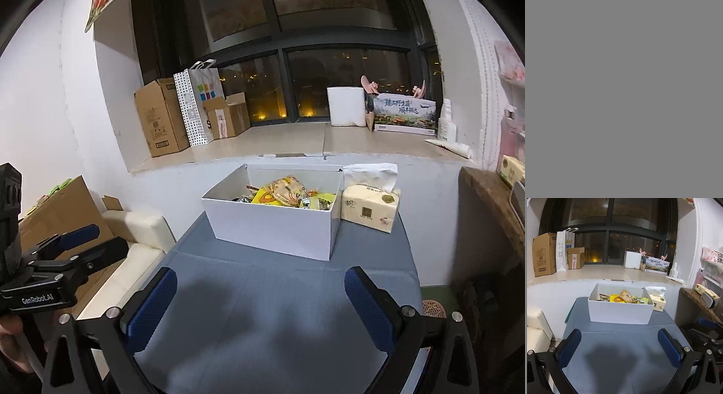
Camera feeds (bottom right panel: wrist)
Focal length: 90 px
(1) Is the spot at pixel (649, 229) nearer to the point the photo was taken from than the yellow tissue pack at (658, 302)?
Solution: no
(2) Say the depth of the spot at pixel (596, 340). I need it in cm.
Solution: 32.2 cm
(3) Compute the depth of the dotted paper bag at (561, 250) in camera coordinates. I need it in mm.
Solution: 609 mm
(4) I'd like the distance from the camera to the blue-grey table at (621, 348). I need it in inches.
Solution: 12.1 in
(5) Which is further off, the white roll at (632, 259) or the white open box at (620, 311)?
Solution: the white roll
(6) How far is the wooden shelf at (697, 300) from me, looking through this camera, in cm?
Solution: 53.7 cm
